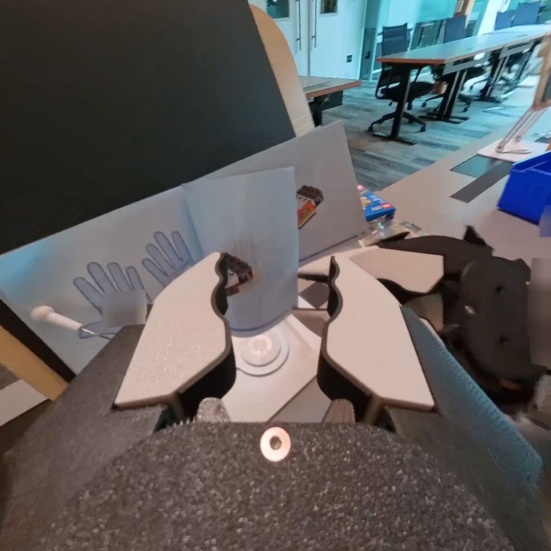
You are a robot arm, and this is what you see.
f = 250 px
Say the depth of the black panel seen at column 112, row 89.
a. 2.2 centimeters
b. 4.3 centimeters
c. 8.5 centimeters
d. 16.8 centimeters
d
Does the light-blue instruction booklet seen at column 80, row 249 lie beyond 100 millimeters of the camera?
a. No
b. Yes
b
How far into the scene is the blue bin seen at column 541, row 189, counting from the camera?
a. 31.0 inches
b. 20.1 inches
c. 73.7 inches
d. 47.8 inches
b
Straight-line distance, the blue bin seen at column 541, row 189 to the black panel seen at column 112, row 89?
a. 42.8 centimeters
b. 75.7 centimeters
b
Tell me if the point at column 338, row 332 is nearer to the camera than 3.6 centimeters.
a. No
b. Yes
a
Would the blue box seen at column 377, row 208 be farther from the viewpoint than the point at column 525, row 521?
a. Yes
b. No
a
